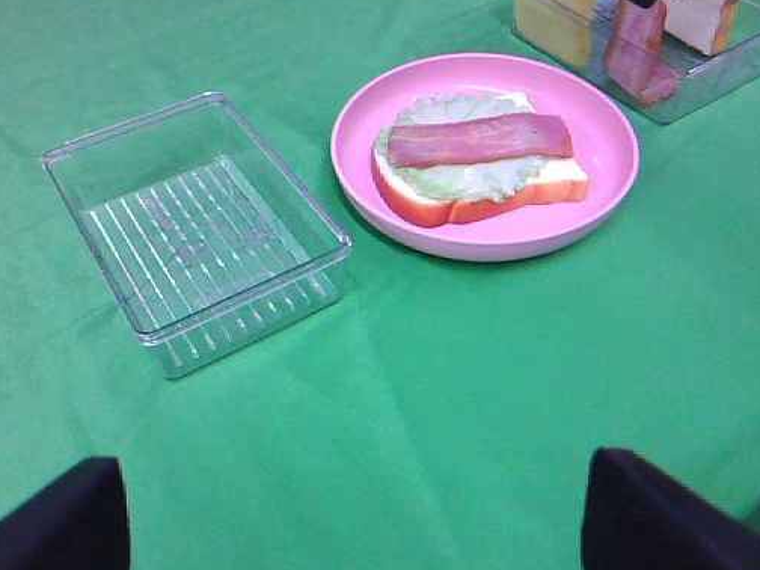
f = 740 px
**Question:** Looking down the gripper's axis, how far ahead of the tips is the sandwich at pixel (x=465, y=157)?
**Answer:** In the gripper's forward direction, the gap from the tips to the sandwich at pixel (x=465, y=157) measures 41 centimetres.

**Question:** How big is the gap between the gripper tips and the reddish bacon strip at pixel (x=511, y=134)?
**Answer:** Measured from the fingertips, the reddish bacon strip at pixel (x=511, y=134) is 44 centimetres away.

**Question:** Do you need to move left to be aligned with the sandwich at pixel (x=465, y=157)?
**Answer:** Nope.

